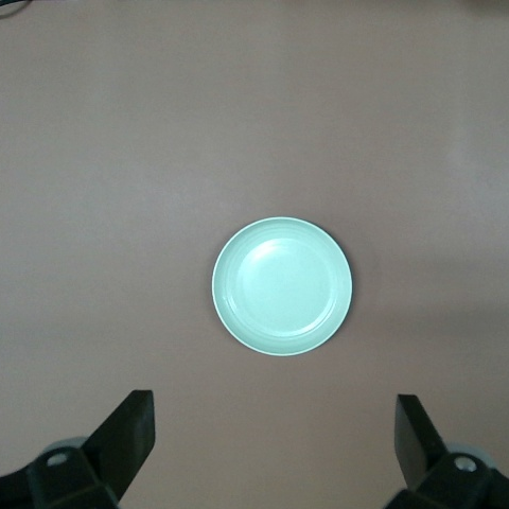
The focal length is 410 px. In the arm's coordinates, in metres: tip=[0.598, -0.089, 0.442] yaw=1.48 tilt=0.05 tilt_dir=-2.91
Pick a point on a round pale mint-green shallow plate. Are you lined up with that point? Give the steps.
Round pale mint-green shallow plate: pixel (282, 278)
Spot straight below the gripper: (300, 290)
Error right in the image ≈ -0.025 m
Error up in the image ≈ 0.018 m
Image right, in the arm's axes = (cos(yaw), sin(yaw)) = (cos(1.48), sin(1.48)) = (0.091, 0.996)
Image up, in the arm's axes = (-sin(yaw), cos(yaw)) = (-0.996, 0.091)
Move = error right × image right + error up × image up = -0.025 × (0.091, 0.996) + 0.018 × (-0.996, 0.091) = (-0.020, -0.023) m
Goal = tip + move = (0.598, -0.089) + (-0.020, -0.023) = (0.578, -0.112) m
Length of the move = √((-0.020)² + (-0.023)²) = 0.030 m
Lined up (within 0.02 m)? 0.030 ≥ 0.02, so no
